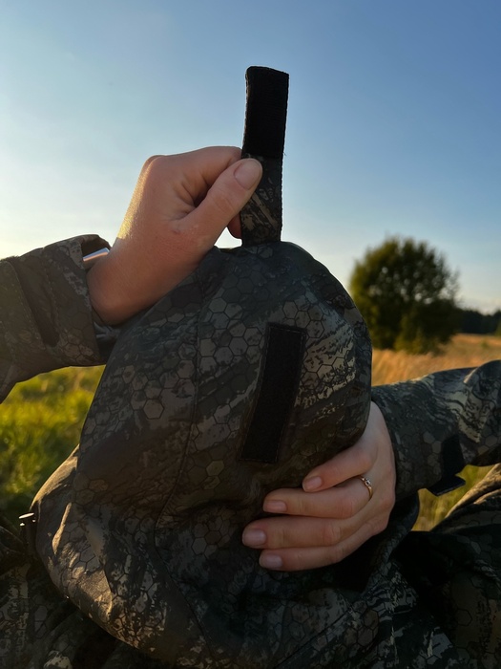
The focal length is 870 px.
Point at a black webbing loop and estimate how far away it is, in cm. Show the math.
Position in the image: (265, 153)
Opposite edges: (261, 243), (267, 69)
Size in pixels = sqrt((267 - 261)**2 + (243 - 69)**2) = 174 px
True size ~ 10.5 cm
Depth = focal length * true size / size in pixels = 870 * 10.5 / 174 = 52.5 cm
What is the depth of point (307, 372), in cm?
51.3
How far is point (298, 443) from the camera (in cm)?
52.1
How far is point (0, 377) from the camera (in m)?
0.553
